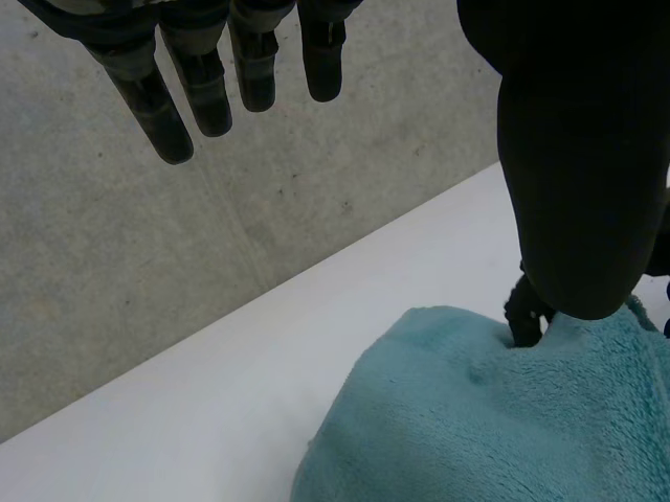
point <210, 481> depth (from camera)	34.8 centimetres
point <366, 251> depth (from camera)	73.9 centimetres
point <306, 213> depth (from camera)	77.1 centimetres
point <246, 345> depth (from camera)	57.1 centimetres
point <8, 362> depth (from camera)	58.8 centimetres
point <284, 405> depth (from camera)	40.6 centimetres
